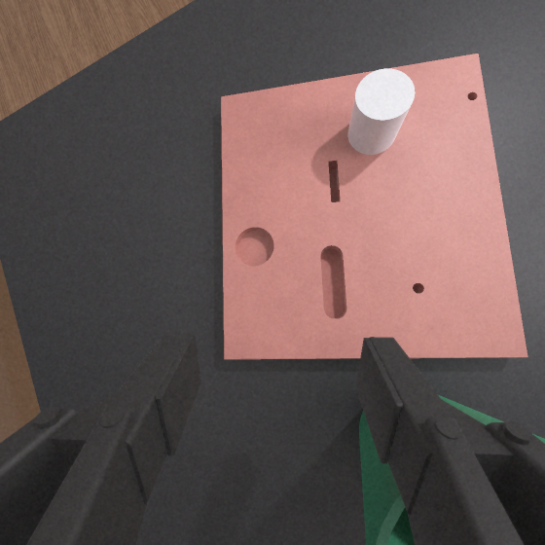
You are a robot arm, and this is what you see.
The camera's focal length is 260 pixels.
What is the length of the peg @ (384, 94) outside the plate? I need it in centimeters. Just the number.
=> 3.5
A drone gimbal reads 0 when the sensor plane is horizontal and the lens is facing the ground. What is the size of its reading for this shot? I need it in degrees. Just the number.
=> 12
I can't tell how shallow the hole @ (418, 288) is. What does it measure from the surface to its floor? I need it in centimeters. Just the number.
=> 1.0
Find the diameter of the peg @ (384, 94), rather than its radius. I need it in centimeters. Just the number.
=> 3.3
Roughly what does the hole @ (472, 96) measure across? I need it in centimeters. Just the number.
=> 0.6
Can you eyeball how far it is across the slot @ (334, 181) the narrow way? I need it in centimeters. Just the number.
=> 0.6
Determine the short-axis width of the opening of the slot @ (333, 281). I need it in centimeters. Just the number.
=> 1.5
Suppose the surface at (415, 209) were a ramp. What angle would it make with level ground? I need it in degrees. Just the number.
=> 0
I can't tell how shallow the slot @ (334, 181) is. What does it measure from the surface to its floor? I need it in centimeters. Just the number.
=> 1.2
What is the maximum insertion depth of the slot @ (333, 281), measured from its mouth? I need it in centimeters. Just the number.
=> 1.1
